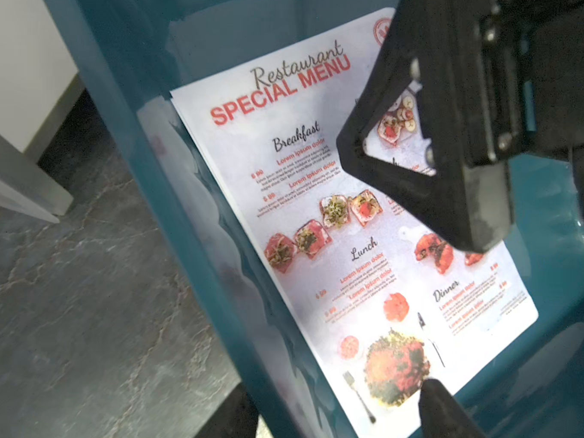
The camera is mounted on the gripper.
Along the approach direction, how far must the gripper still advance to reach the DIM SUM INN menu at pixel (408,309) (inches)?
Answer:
2.8 inches
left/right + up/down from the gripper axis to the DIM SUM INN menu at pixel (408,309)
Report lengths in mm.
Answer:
right: 44 millimeters, then down: 26 millimeters
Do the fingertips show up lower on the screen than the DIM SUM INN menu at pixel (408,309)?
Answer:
yes
